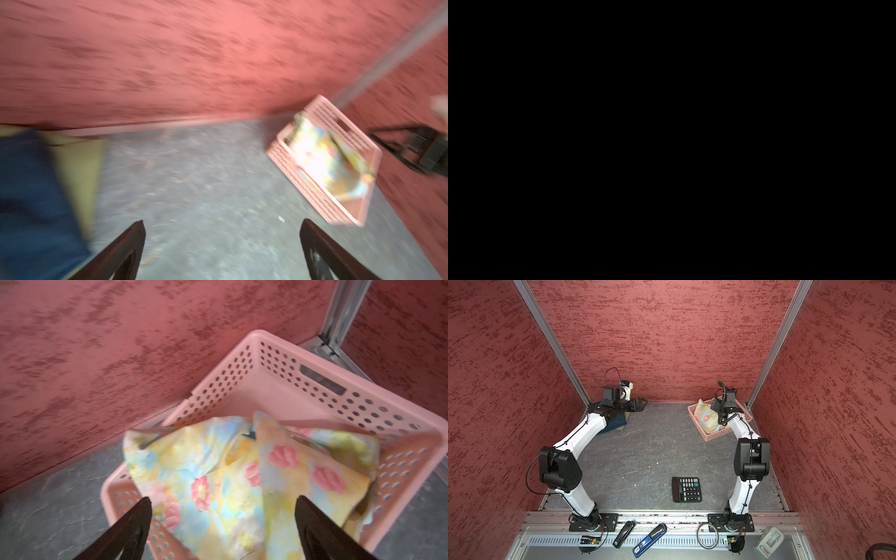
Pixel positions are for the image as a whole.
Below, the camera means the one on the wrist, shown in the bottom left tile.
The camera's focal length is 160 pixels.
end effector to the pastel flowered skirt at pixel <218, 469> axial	10.4 cm
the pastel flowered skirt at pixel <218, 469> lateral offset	Left 0.5 cm
